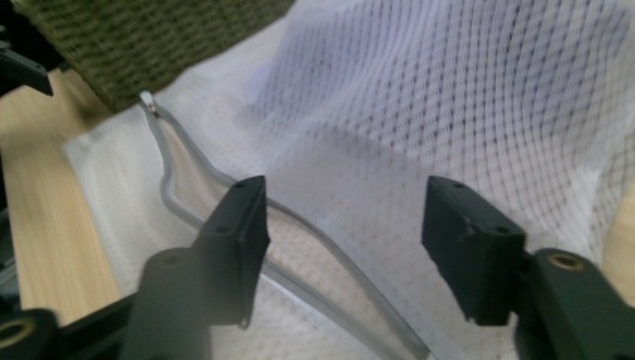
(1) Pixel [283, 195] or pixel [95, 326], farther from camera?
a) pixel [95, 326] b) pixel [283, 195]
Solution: b) pixel [283, 195]
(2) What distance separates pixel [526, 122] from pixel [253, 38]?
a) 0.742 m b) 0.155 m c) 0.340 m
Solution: c) 0.340 m
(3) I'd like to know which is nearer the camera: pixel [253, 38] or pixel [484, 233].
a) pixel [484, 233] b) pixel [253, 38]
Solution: a) pixel [484, 233]
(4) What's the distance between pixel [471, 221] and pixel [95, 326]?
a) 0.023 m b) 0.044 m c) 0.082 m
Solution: c) 0.082 m
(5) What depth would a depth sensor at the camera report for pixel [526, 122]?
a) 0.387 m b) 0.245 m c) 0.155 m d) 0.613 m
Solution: c) 0.155 m
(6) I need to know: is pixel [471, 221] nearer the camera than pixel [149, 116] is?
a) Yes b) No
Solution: a) Yes
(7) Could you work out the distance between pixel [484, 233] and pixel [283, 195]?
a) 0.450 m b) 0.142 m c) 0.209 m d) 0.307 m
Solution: b) 0.142 m
